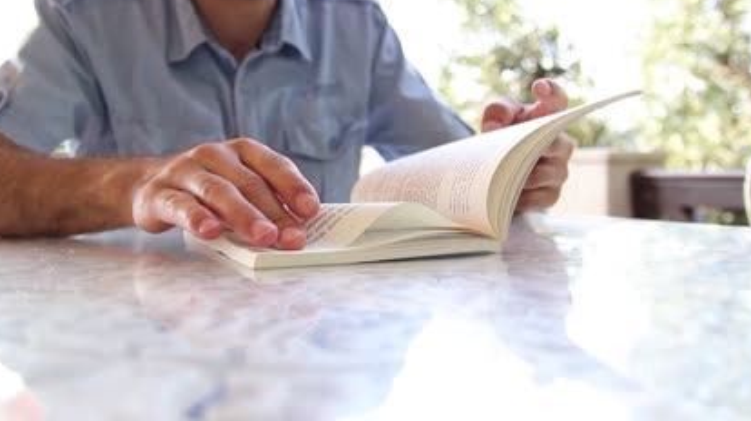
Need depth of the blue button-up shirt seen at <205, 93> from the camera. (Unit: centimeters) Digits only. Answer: 119.6
